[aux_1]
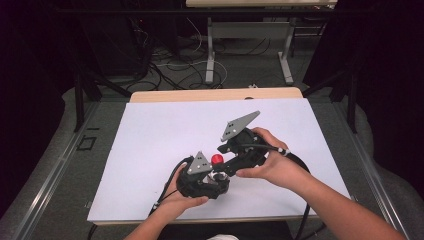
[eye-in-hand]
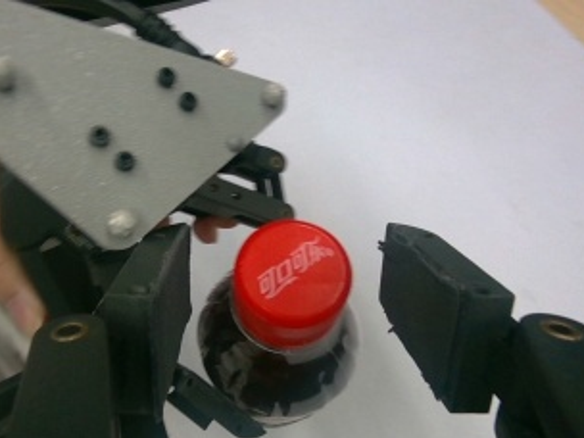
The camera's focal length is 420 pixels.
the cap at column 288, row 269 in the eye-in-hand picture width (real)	24 millimeters
